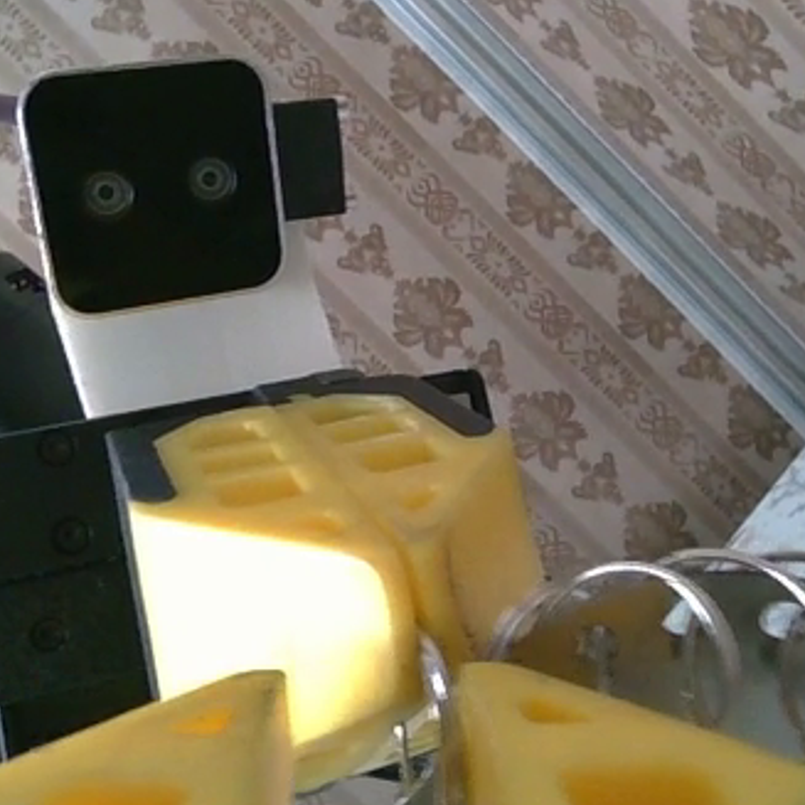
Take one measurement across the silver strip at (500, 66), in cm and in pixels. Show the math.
True span ~ 5.1 cm
Endpoints: (471, 95), (517, 50)
Apparent span = sqrt((517 - 471)**2 + (95 - 50)**2) = 64 px
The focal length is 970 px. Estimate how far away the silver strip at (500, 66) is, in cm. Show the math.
Distance = focal length * true span / apparent span = 970 * 5.1 / 64 = 77.3 cm
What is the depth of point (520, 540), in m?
0.117
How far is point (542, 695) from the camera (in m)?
0.081
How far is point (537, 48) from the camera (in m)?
0.752
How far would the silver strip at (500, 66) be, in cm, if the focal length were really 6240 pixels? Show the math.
Distance = focal length * true span / apparent span = 6240 * 5.1 / 64 = 497.2 cm
